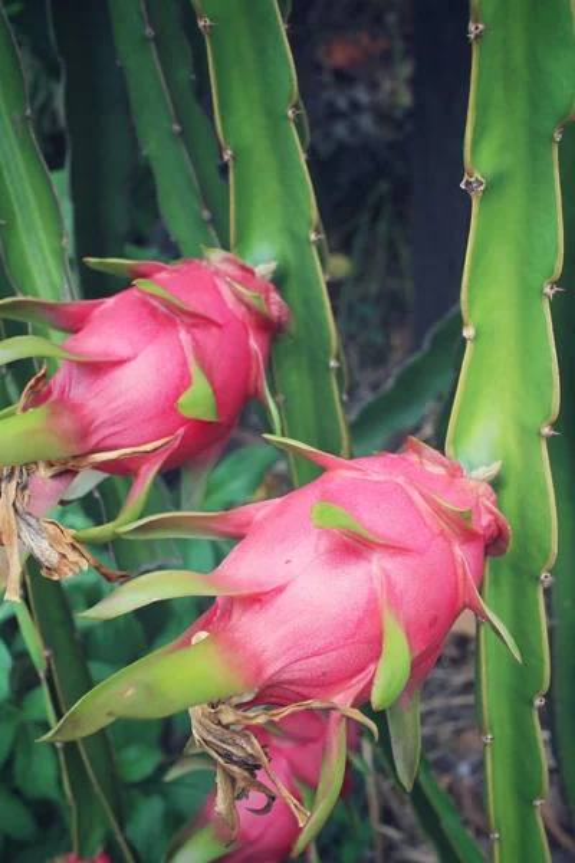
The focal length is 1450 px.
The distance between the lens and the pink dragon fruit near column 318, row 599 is 46 cm.
